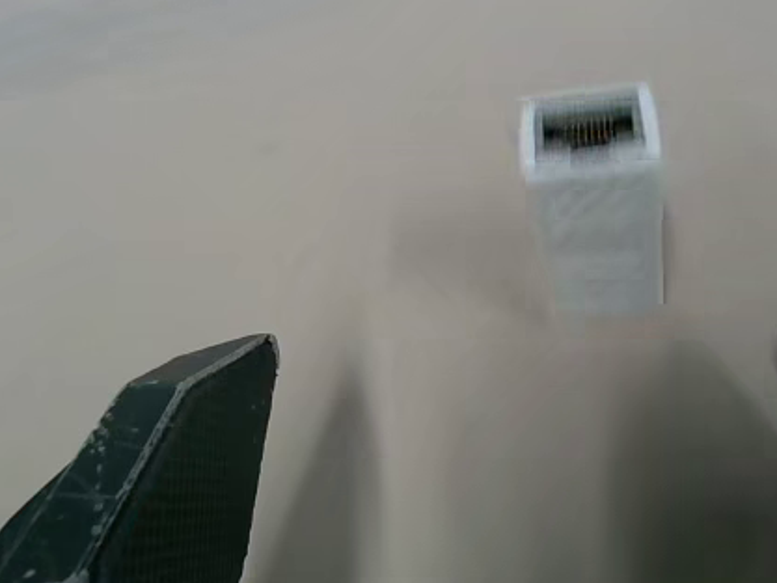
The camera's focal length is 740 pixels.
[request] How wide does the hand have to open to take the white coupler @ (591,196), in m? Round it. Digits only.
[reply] 0.02
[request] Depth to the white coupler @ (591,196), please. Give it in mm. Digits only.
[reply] 105
